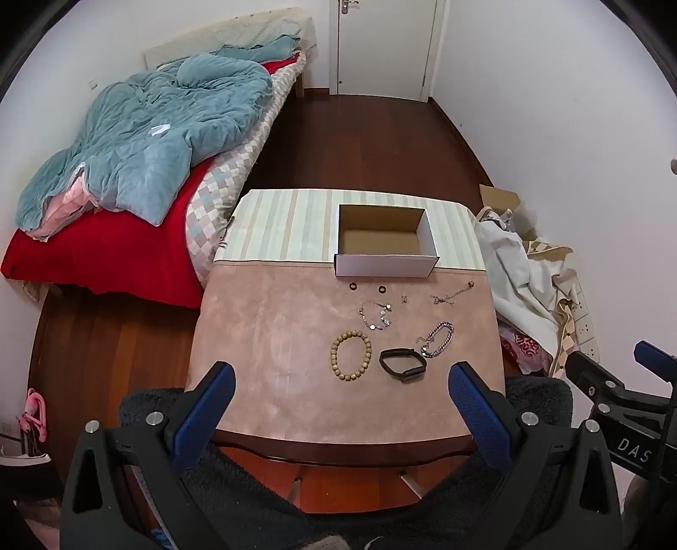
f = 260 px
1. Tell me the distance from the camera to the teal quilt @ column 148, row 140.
Approximately 20.1 inches.
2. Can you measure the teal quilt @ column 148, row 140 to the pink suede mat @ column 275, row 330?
My estimate is 26.8 inches.
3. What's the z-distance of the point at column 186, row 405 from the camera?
The depth is 2.9 inches.
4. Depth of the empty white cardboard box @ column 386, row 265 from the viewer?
Its depth is about 17.8 inches.
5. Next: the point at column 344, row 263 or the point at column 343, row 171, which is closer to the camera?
The point at column 344, row 263, by the look of it.
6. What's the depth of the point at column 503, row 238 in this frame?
Roughly 32.0 inches from the viewpoint.
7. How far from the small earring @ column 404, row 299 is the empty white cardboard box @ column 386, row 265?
approx 2.9 inches
